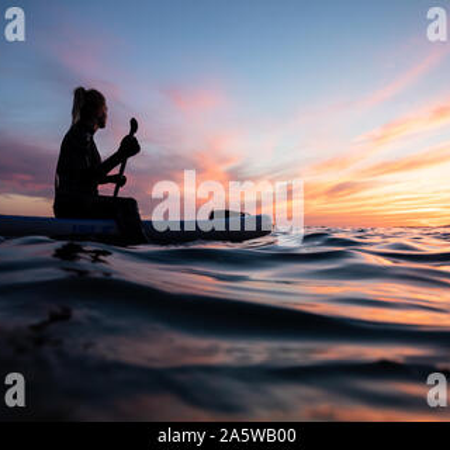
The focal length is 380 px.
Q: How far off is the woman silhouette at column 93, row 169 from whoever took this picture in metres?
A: 2.58
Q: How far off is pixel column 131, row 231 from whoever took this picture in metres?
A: 2.68
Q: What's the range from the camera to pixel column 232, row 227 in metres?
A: 3.62
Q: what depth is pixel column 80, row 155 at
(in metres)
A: 2.57
